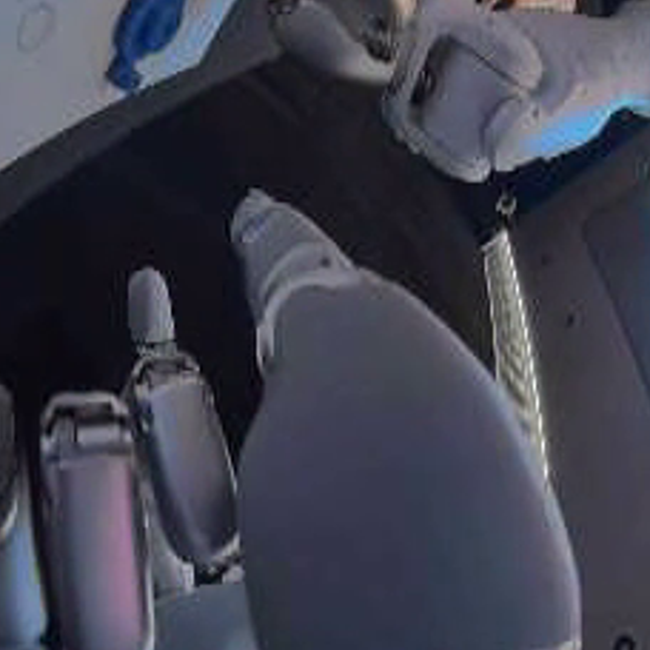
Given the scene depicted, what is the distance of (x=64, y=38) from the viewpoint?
160 millimetres

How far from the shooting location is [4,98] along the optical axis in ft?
0.472

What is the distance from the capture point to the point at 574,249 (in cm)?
213.9

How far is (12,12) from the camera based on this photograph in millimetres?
113

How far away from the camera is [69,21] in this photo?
155 millimetres

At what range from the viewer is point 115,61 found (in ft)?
0.731

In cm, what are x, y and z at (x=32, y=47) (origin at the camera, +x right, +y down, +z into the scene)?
(-14.4, -12.0, 14.1)

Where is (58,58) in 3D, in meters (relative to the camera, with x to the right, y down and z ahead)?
(-0.147, -0.129, 0.167)

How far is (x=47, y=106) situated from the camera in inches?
7.37

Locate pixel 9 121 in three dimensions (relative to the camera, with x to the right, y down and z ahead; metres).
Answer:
(-0.175, -0.099, 0.160)

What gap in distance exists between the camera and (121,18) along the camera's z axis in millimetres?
194

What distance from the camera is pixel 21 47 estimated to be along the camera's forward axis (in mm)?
133
